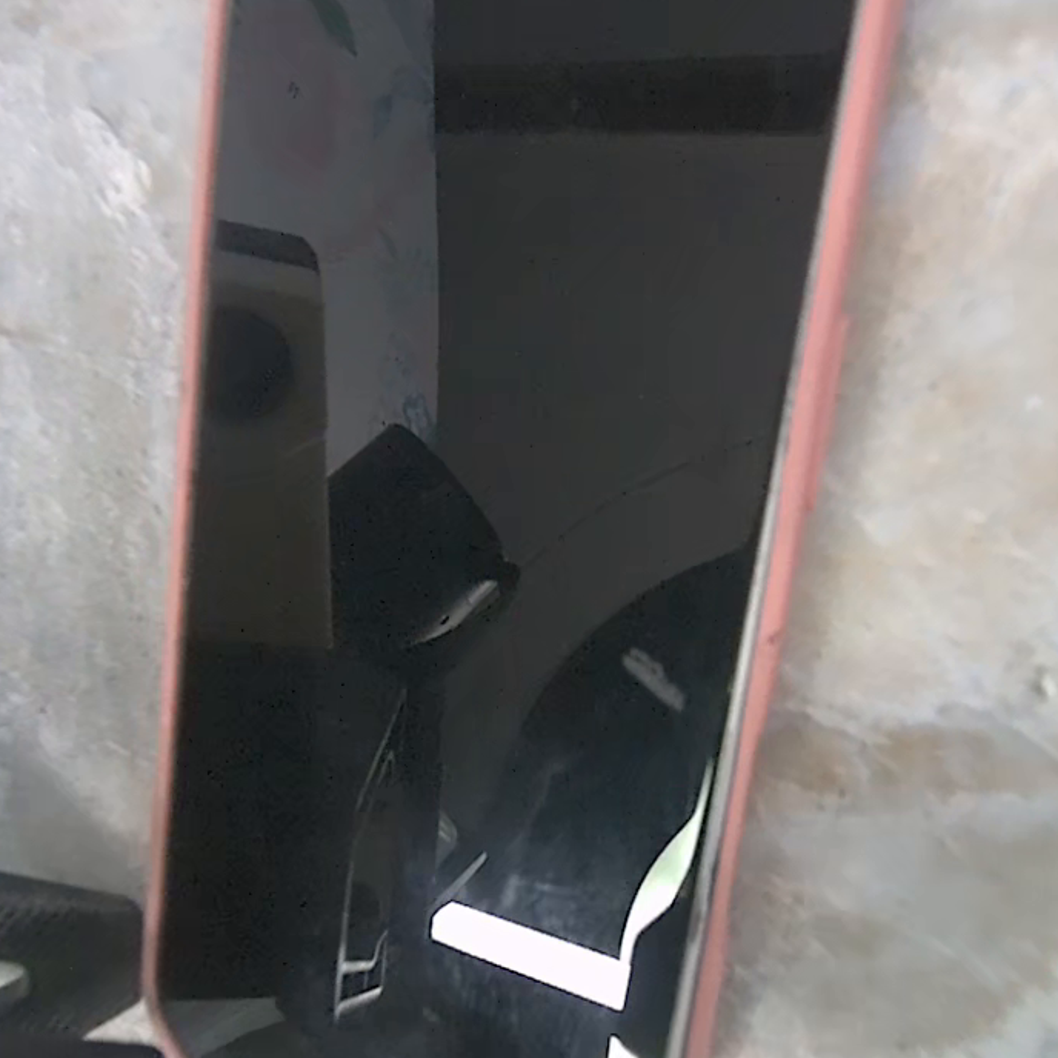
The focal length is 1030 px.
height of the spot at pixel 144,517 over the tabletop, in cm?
Its height is 0.0 cm.
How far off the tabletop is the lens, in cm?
It's 11.3 cm up.
